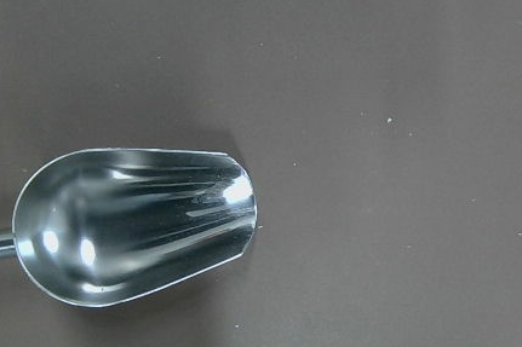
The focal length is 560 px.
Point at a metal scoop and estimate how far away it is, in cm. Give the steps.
Location: (114, 224)
Endpoints: (85, 150), (85, 305)
Span in the image = 305 - 150 = 155 px
Physical span: about 9.6 cm
Depth = focal length * physical span / span in the image = 560 * 9.6 / 155 = 34.7 cm
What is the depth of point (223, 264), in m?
0.384
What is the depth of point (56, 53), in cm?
37.2
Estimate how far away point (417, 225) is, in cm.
38.3
